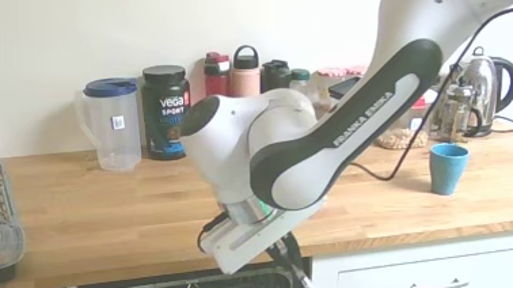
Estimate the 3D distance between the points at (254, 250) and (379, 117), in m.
0.315
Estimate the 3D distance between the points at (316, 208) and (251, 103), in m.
0.225
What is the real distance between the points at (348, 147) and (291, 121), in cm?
8.7
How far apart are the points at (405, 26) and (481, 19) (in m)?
0.080
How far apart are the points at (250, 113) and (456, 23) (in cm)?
25.7
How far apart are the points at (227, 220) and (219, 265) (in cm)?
7.2
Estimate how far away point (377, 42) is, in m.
0.590
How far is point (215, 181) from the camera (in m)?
0.731
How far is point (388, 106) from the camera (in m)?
0.590
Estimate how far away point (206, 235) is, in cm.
80.2
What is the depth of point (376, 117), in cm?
59.5
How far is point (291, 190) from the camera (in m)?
0.628
